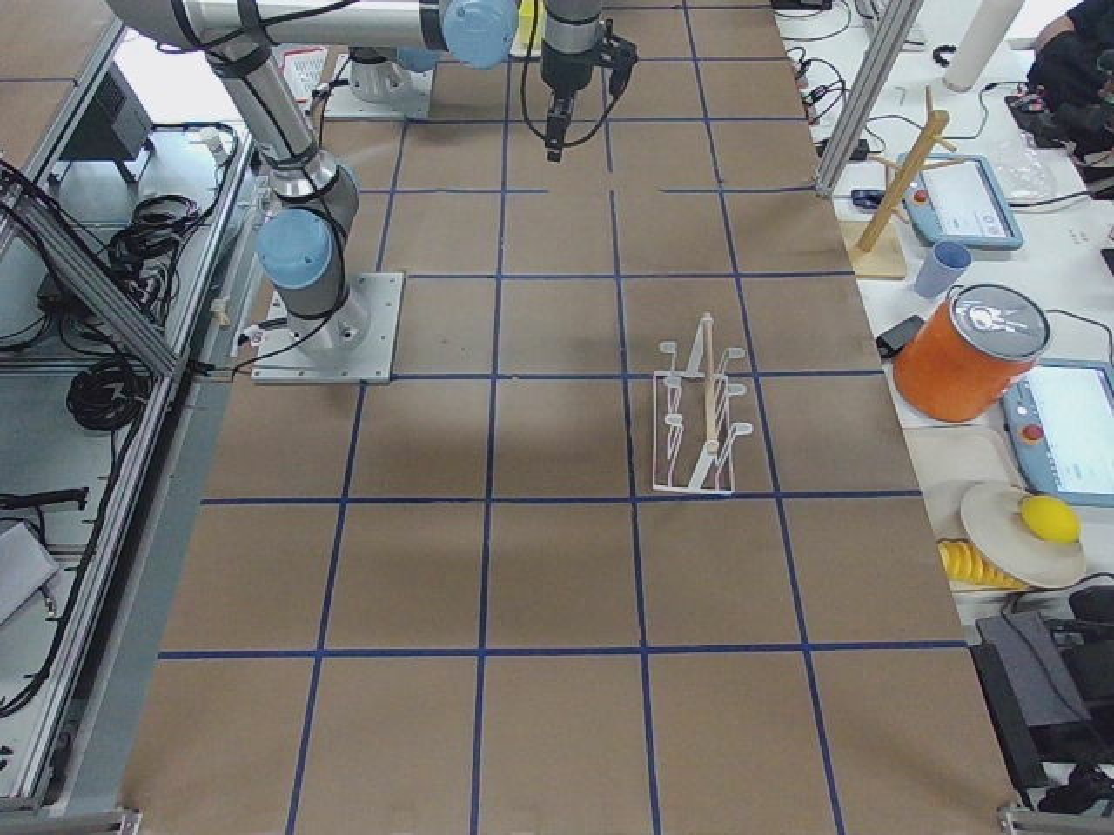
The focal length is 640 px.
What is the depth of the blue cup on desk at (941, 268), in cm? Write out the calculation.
Edges: (920, 292), (962, 244)
Actual size ≈ 12.5 cm
Apparent size = √((962 − 920)² + (292 − 244)²) = 64 px
Depth = focal length × actual size ÷ apparent size = 640 × 12.5 ÷ 64 = 125.0 cm
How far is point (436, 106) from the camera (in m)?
1.564
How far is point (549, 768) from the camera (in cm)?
86.9
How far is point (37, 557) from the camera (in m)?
1.623
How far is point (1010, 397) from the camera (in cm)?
119.1
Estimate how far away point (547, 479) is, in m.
1.078
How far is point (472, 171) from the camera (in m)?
1.448
